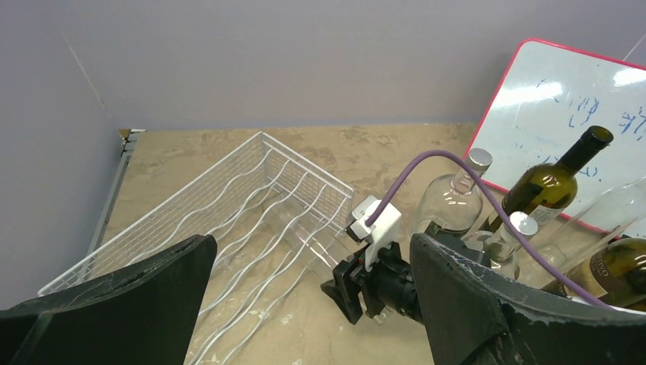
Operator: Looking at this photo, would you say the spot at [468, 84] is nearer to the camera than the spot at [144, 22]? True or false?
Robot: false
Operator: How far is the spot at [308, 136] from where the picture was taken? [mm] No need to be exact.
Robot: 784
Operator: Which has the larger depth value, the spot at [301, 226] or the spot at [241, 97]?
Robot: spot at [241, 97]
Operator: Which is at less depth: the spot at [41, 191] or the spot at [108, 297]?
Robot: spot at [108, 297]
